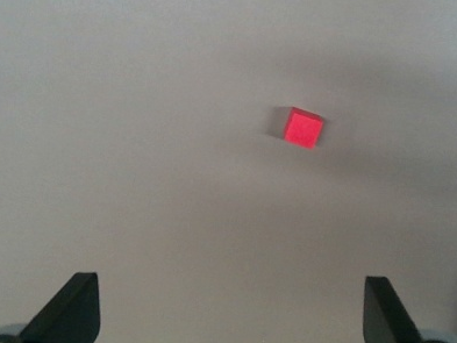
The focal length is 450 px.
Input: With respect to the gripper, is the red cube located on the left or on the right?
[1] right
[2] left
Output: [1]
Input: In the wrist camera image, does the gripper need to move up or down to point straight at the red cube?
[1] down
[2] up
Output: [2]
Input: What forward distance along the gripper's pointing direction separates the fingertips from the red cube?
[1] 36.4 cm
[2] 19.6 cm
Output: [1]
